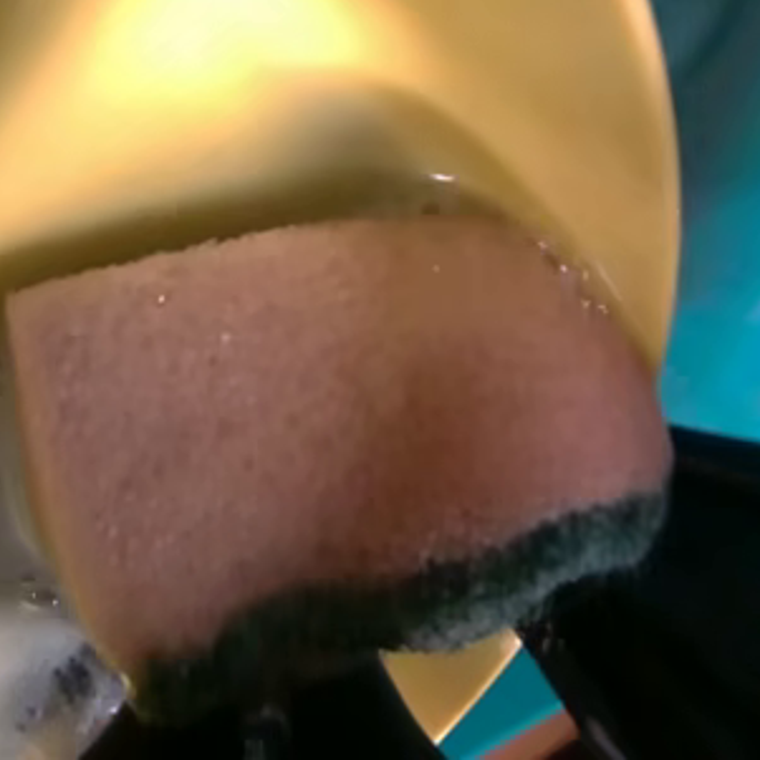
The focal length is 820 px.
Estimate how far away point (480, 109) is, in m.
0.079
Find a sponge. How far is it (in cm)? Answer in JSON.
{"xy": [349, 453], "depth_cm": 7.5}
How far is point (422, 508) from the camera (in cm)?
7.5
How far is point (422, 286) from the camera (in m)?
0.079
